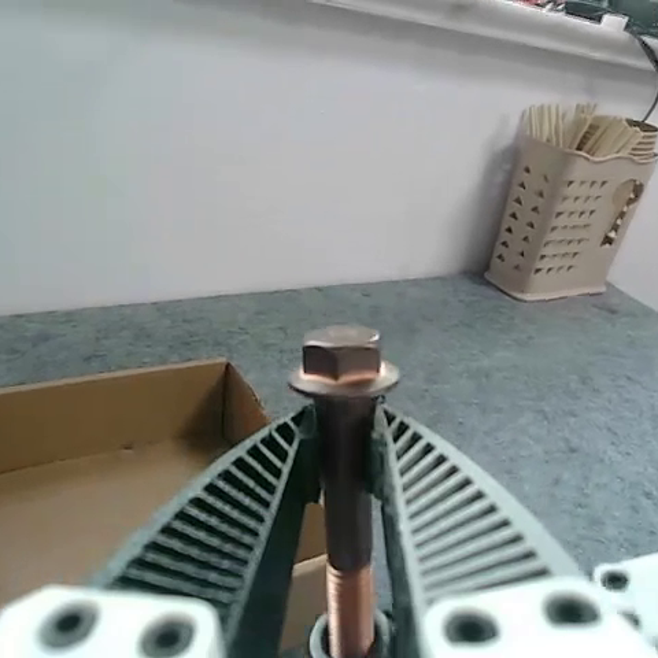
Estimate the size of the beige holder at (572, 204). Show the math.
Real size ≈ 15.7 cm
Edge pixels: (551, 298), (586, 156)
Size in pixels = √((586 - 551)² + (298 - 156)²) = 146 px
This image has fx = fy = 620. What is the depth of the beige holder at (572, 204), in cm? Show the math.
Depth = focal length · real size / size in pixels = 620 · 15.7 / 146 = 66.7 cm
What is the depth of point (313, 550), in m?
0.287
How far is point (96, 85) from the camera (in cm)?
41.3
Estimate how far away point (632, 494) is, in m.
0.408
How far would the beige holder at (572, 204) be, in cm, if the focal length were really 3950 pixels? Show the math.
Depth = focal length · real size / size in pixels = 3950 · 15.7 / 146 = 424.8 cm
